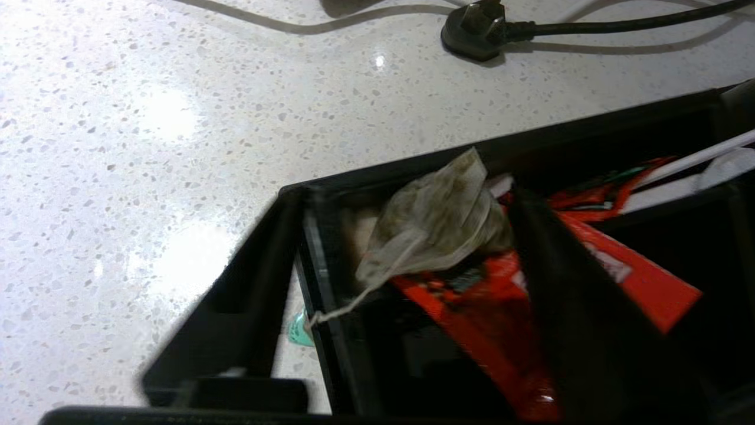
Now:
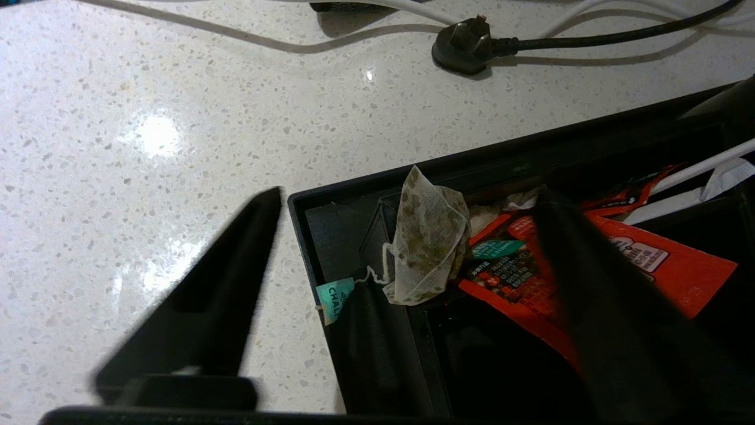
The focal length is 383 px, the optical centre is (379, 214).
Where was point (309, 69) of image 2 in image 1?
[308, 51]
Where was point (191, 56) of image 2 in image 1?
[182, 35]
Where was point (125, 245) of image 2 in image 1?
[106, 236]
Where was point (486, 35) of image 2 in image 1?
[500, 18]
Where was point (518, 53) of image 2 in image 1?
[534, 38]
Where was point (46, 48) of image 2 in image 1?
[28, 23]
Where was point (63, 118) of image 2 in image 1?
[44, 98]
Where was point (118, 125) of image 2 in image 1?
[103, 107]
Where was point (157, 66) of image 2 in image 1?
[146, 45]
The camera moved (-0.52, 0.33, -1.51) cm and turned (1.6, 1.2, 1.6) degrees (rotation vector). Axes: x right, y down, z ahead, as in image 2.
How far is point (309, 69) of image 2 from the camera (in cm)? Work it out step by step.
Match in image 1: (308, 51)
Lens distortion: small
Without the rotation = (308, 51) rotated by (-1.6, -1.2, -1.6) degrees = (296, 65)
Parallax in x = 296 - 309 = -13 px
Pixels from centre = 296 - 379 = -83 px
Depth = (focal length * move right - pixels from centre * move ahead) / parallax = (383 * (-0.52) - (-83) * (-1.51)) / (-13) = (-199.16 - 125.33) / (-13) = -324.49 / (-13) = 25.0 cm
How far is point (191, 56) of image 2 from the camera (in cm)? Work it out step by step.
Match in image 1: (182, 35)
Lens distortion: small
Without the rotation = (182, 35) rotated by (-1.6, -1.2, -1.6) degrees = (169, 52)
Parallax in x = 169 - 191 = -22 px
Pixels from centre = 169 - 379 = -210 px
Depth = (focal length * move right - pixels from centre * move ahead) / parallax = (383 * (-0.52) - (-210) * (-1.51)) / (-22) = (-199.16 - 317.1) / (-22) = -516.26 / (-22) = 23.5 cm
